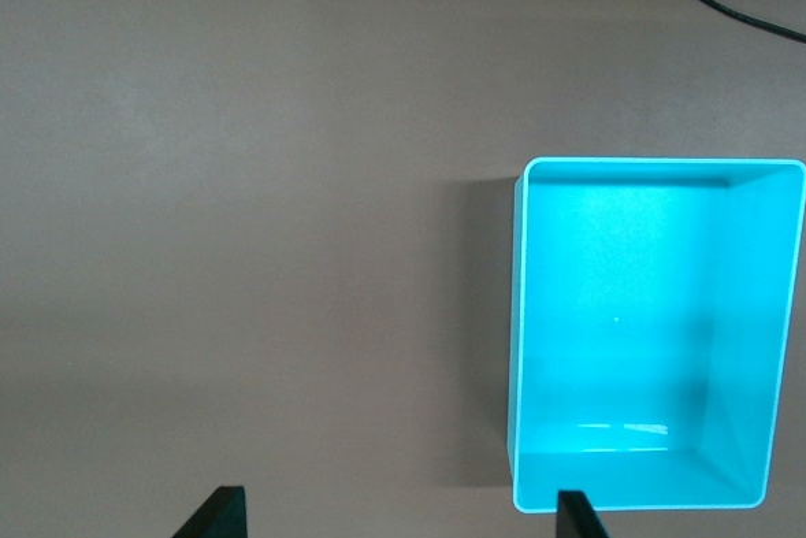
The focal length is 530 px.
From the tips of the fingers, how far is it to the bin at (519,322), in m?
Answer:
0.314 m
